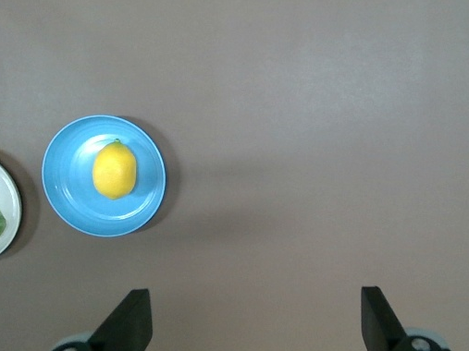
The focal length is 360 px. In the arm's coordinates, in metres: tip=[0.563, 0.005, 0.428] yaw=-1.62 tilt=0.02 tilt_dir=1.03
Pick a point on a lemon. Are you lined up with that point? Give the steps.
Lemon: pixel (115, 164)
Going straight down, the gripper lands at: (276, 170)
Gap right in the image ≈ -0.237 m
Gap up in the image ≈ 0.020 m
Image right, in the arm's axes = (cos(yaw), sin(yaw)) = (cos(-1.62), sin(-1.62)) = (-0.049, -0.999)
Image up, in the arm's axes = (-sin(yaw), cos(yaw)) = (0.999, -0.049)
Move = gap right × image right + gap up × image up = -0.237 × (-0.049, -0.999) + 0.020 × (0.999, -0.049) = (0.032, 0.236) m
New position = tip + move = (0.563, 0.005) + (0.032, 0.236) = (0.595, 0.241) m
Distance to move = √(0.032² + 0.236²) = 0.238 m
Lined up (within 0.02 m)? 0.238 ≥ 0.02, so no
